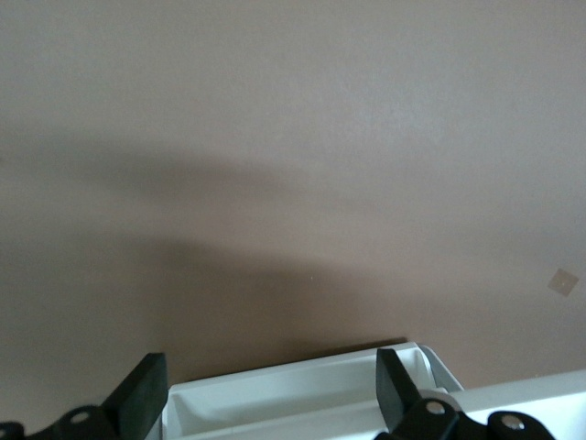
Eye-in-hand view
The distance between the lens and the point at (20, 144) is 0.288 meters.
The distance from the camera to the point at (457, 60) is 0.306 meters.
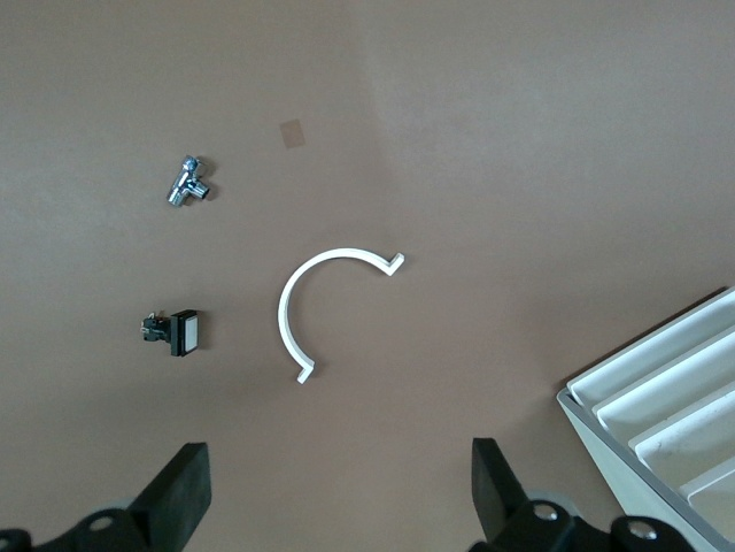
The distance between the lens and the point at (596, 332) is 0.568 meters.
The distance from the camera to the point at (625, 129) is 0.527 meters.
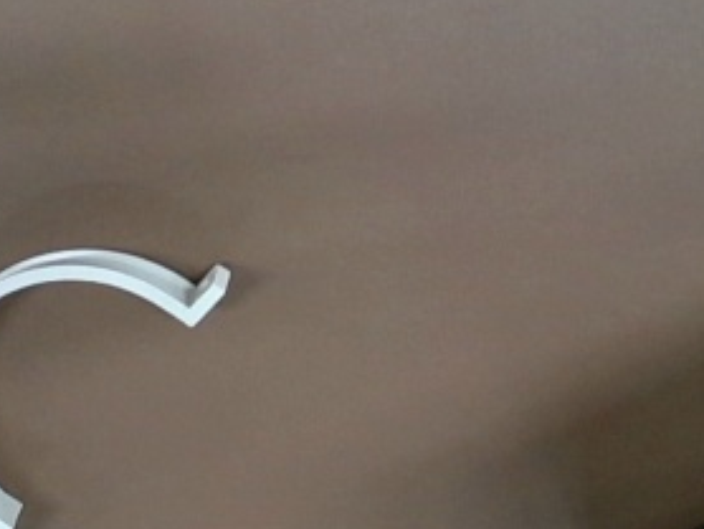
The distance between the lens and the point at (677, 312) is 0.495 meters.
The distance from the camera to the point at (636, 120) is 0.461 meters.
